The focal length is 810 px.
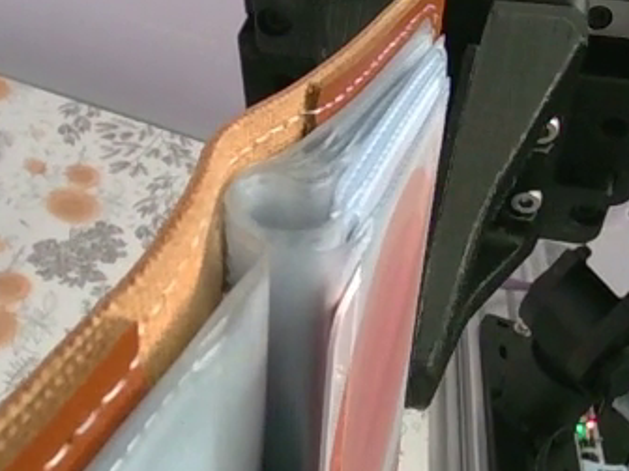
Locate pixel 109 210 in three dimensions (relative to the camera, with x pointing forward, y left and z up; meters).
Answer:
(0.660, 0.167, 0.020)

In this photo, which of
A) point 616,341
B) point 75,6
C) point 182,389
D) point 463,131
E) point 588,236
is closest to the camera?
point 182,389

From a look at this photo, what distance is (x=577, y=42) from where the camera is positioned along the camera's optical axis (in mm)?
161

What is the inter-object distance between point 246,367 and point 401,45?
57 mm

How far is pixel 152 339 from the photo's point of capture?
2.44 inches

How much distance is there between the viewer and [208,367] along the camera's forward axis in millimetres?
65

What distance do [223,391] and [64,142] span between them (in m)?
0.679

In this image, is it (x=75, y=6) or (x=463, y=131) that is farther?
(x=75, y=6)

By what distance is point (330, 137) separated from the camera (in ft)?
0.275

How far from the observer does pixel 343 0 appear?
176 mm

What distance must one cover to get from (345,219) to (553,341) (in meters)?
0.498

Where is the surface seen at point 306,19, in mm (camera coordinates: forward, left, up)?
(180, 2, 47)

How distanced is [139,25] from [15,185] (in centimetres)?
23.2

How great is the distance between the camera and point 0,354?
1.705 ft

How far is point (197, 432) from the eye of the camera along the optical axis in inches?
2.57

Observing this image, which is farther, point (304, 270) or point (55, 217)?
point (55, 217)

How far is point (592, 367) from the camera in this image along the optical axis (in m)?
0.528

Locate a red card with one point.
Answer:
(377, 344)
